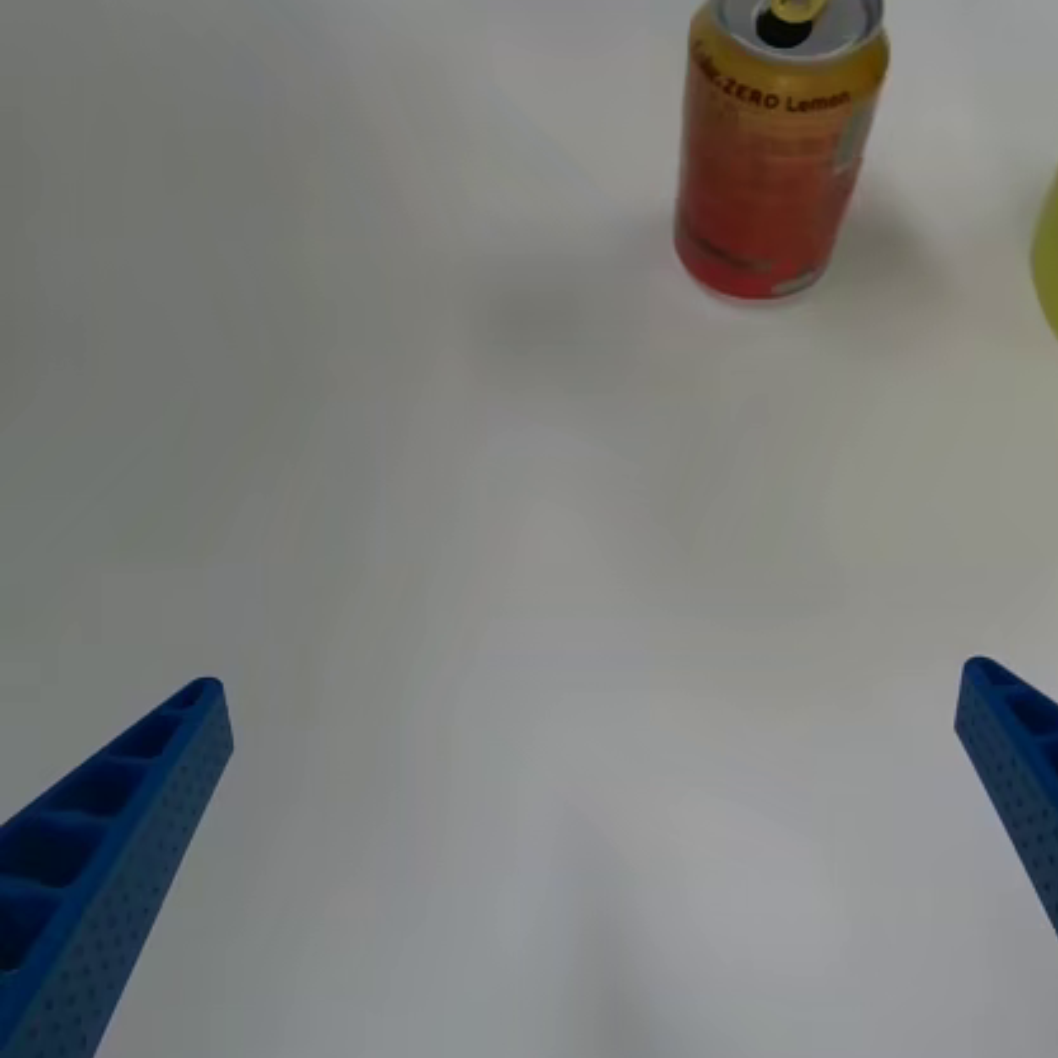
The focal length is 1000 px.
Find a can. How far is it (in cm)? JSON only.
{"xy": [785, 77], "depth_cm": 30.4}
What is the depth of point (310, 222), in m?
0.423
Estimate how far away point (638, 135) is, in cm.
45.6
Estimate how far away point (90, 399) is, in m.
0.375
